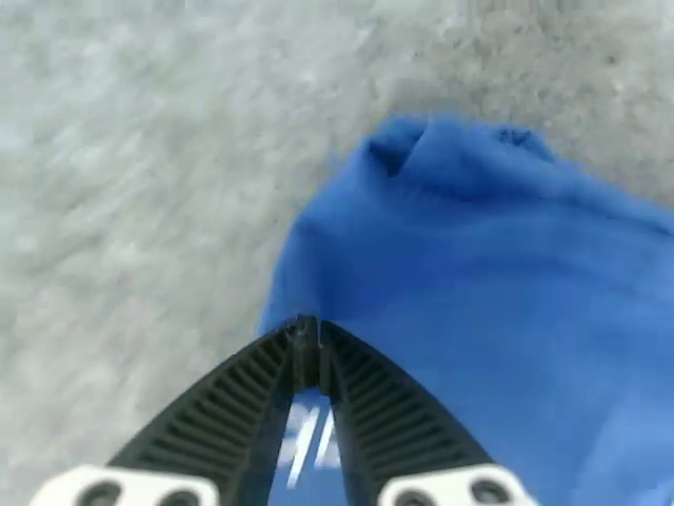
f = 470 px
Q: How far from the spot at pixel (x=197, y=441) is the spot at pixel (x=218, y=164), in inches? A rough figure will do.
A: 3 in
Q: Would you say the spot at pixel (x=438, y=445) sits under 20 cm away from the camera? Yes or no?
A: yes
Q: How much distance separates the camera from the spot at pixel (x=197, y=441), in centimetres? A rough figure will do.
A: 9 cm
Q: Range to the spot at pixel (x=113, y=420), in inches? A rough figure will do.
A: 6 in
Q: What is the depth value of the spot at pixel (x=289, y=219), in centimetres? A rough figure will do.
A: 13 cm
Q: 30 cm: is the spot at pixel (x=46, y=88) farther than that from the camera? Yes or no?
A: no
